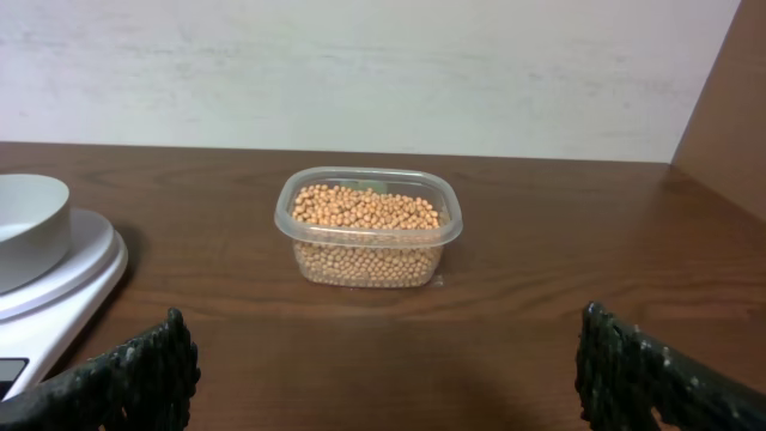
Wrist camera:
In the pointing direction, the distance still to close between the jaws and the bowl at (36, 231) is 6 in.
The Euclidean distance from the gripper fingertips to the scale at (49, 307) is 12 in.
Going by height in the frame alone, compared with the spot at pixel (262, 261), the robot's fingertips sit lower.
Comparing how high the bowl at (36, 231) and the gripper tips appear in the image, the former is higher.
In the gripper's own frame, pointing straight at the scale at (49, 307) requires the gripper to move down.
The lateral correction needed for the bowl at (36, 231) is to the left.
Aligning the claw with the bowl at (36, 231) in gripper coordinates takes 9 in left and 2 in down.
